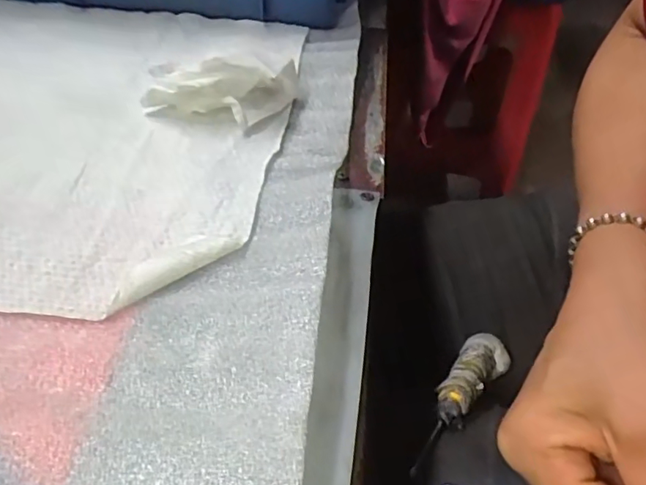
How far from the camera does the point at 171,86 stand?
31.6 cm

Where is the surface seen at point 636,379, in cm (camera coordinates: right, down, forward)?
(11.2, 4.9, 19.0)

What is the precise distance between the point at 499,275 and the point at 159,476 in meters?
0.261

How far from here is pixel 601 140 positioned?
0.291 m

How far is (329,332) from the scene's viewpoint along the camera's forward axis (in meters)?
0.225

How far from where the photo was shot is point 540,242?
374mm

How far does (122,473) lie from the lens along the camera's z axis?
6.92 inches

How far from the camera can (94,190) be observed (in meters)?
0.281

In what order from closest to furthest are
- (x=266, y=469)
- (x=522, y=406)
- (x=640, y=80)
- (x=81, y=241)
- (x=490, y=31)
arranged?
(x=266, y=469) < (x=522, y=406) < (x=81, y=241) < (x=640, y=80) < (x=490, y=31)

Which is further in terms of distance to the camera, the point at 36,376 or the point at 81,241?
the point at 81,241

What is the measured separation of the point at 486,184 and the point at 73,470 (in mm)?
1146

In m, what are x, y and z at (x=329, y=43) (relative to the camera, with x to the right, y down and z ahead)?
(0.005, -0.147, 0.394)

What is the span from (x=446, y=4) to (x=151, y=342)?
825 mm

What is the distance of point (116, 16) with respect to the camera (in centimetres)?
42.5

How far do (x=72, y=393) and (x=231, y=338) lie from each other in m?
0.061

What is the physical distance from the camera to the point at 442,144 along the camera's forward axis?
3.453 feet

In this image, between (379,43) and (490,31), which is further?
(490,31)

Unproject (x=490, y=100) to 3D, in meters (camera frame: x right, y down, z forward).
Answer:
(0.323, -0.274, 1.032)

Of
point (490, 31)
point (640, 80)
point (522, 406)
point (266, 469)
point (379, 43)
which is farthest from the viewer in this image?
point (490, 31)

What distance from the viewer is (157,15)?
0.424 m

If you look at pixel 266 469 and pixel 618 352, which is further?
pixel 618 352

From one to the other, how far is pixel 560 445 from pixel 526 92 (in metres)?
1.026

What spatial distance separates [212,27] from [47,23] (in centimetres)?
12.3
